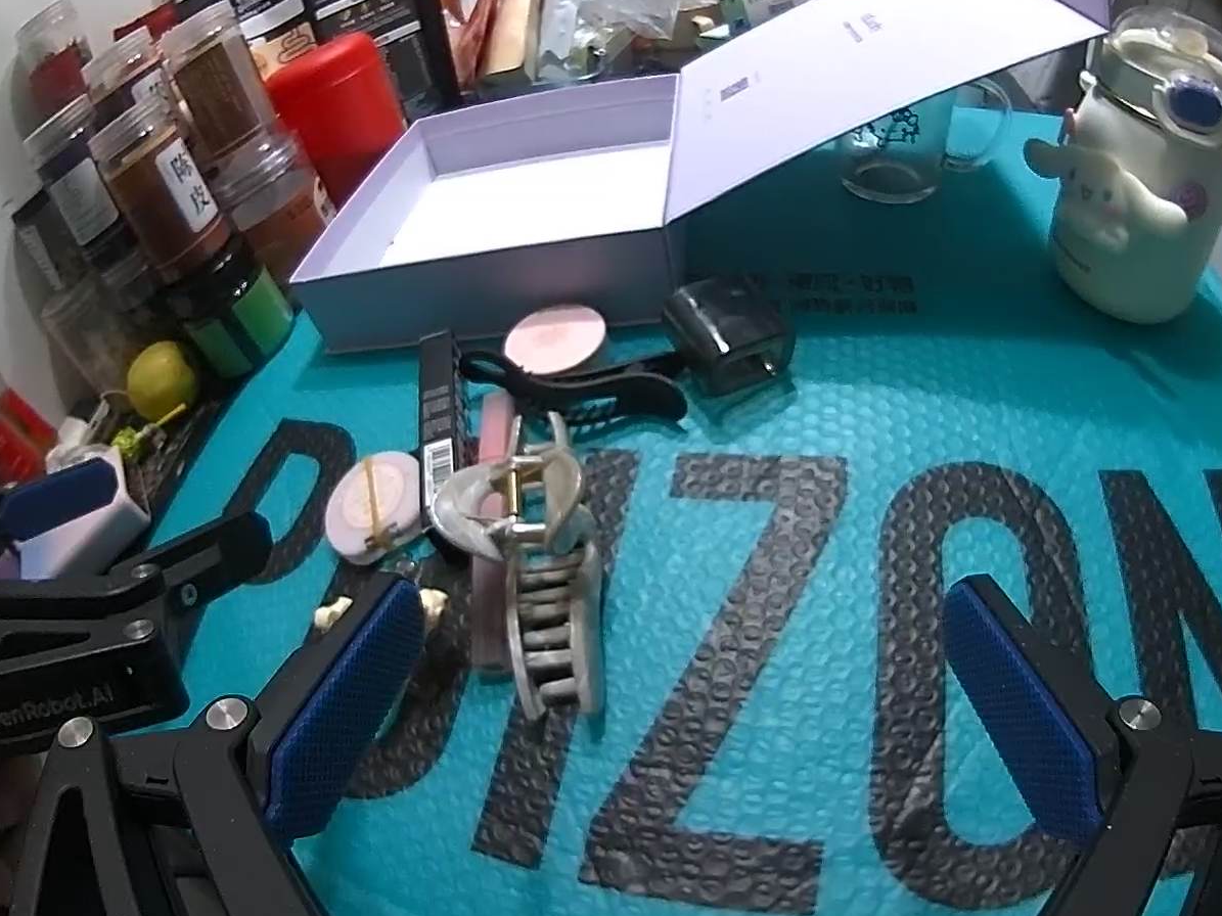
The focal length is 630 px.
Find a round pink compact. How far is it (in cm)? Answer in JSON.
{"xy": [551, 342], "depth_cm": 29.2}
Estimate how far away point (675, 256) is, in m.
0.301
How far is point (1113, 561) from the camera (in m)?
0.198
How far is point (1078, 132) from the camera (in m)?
0.246
